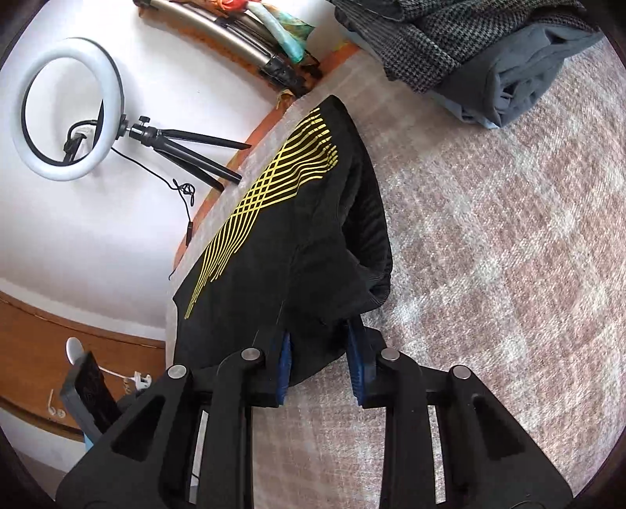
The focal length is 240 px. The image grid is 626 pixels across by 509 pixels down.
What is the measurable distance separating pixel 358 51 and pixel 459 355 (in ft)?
1.100

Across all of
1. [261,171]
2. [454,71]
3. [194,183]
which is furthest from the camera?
[194,183]

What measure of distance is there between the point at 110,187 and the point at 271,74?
0.496 metres

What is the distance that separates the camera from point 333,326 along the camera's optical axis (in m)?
0.113

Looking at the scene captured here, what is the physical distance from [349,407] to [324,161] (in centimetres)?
19.2

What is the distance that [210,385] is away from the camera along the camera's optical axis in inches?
2.76

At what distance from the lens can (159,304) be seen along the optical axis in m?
1.039

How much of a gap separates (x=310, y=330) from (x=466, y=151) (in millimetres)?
141

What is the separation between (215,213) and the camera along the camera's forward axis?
1.373 feet

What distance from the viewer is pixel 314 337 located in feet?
0.372

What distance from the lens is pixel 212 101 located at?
343 mm

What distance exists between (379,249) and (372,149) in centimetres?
8.8

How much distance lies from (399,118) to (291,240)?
143 mm

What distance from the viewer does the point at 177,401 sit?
0.056 metres

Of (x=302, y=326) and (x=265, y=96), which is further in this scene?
(x=265, y=96)

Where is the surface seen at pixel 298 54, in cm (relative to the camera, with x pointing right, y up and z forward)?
(-1.8, 25.6, 23.7)

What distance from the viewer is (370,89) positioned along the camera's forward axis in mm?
196

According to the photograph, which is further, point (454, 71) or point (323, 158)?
point (323, 158)

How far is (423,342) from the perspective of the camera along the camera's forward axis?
0.116 metres

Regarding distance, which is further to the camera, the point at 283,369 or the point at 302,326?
the point at 302,326

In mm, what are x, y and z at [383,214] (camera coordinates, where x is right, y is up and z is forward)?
(44, 25, 147)

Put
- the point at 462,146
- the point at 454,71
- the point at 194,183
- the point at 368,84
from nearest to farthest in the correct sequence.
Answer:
the point at 454,71
the point at 462,146
the point at 368,84
the point at 194,183

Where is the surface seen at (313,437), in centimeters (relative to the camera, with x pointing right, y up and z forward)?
(0.1, -13.9, 14.8)
